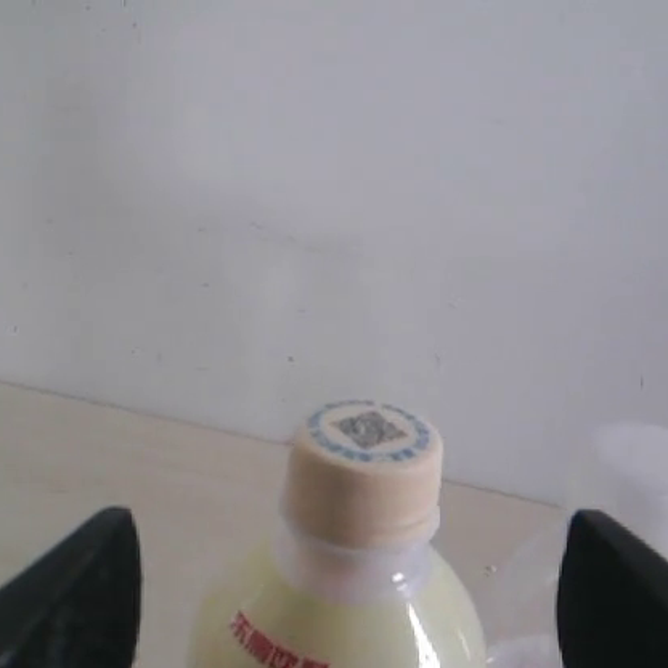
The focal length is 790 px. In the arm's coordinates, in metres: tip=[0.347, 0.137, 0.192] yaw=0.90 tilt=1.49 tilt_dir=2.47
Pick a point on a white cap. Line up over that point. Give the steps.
White cap: at (639, 472)
Spot straight below the gripper: below the picture
Gap right in the picture ≈ 0.202 m
Gap up in the picture ≈ 0.335 m
Picture right, in the arm's axes = (cos(yaw), sin(yaw)) = (cos(0.90), sin(0.90)) = (0.622, 0.783)
Picture up, in the arm's axes = (-sin(yaw), cos(yaw)) = (-0.783, 0.622)
Move = gap right * picture right + gap up * picture up = 0.202 * (0.622, 0.783) + 0.335 * (-0.783, 0.622) = (-0.137, 0.367) m
Target = tip + move = (0.347, 0.137) + (-0.137, 0.367) = (0.210, 0.504) m
Length of the move = sqrt((-0.137)^2 + 0.367^2) = 0.392 m
Lined up before moving (within 0.02 m)? 0.392 >= 0.02, so no
